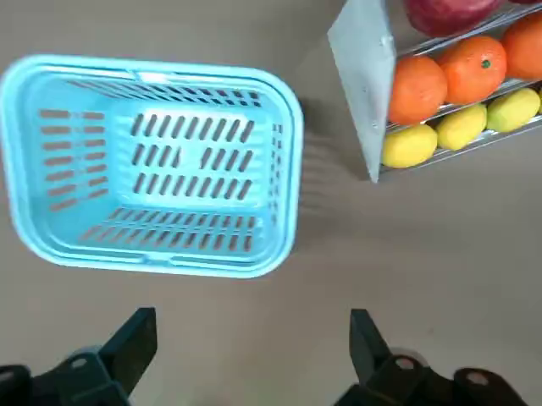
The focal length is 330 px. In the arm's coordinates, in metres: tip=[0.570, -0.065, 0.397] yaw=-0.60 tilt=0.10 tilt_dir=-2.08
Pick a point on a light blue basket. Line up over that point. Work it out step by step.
Light blue basket: at (151, 167)
Going straight down, the gripper lands at: (268, 190)
Offset right in the image ≈ -0.193 m
Offset up in the image ≈ 0.031 m
Image right, in the arm's axes = (cos(yaw), sin(yaw)) = (cos(-0.60), sin(-0.60)) = (0.825, -0.565)
Image up, in the arm's axes = (-sin(yaw), cos(yaw)) = (0.565, 0.825)
Move = offset right × image right + offset up × image up = -0.193 × (0.825, -0.565) + 0.031 × (0.565, 0.825) = (-0.142, 0.135) m
Target = tip + move = (0.570, -0.065) + (-0.142, 0.135) = (0.428, 0.070) m
Length of the move = √((-0.142)² + 0.135²) = 0.196 m
Lined up to begin with (within 0.02 m)? 0.196 ≥ 0.02, so no
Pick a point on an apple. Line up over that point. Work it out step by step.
Apple: at (435, 17)
Going straight down, the gripper lands at: (268, 190)
Offset right in the image ≈ 0.139 m
Offset up in the image ≈ 0.175 m
Image right, in the arm's axes = (cos(yaw), sin(yaw)) = (cos(-0.60), sin(-0.60)) = (0.825, -0.565)
Image up, in the arm's axes = (-sin(yaw), cos(yaw)) = (0.565, 0.825)
Move = offset right × image right + offset up × image up = 0.139 × (0.825, -0.565) + 0.175 × (0.565, 0.825) = (0.214, 0.066) m
Target = tip + move = (0.570, -0.065) + (0.214, 0.066) = (0.784, 0.001) m
Length of the move = √(0.214² + 0.066²) = 0.224 m
Lined up to begin with (within 0.02 m)? 0.224 ≥ 0.02, so no
